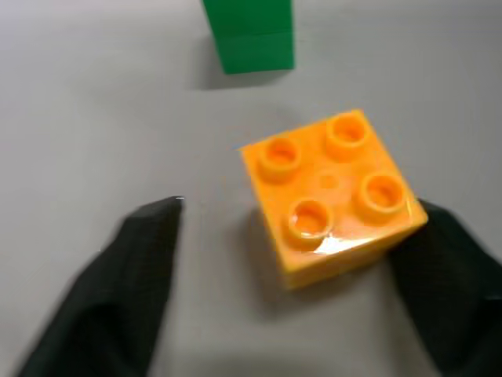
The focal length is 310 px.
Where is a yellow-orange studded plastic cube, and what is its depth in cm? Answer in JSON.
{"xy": [339, 204], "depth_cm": 7.8}
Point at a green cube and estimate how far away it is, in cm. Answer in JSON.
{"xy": [252, 29], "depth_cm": 11.3}
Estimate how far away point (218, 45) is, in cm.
11.9
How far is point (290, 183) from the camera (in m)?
0.08
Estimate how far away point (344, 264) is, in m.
0.09
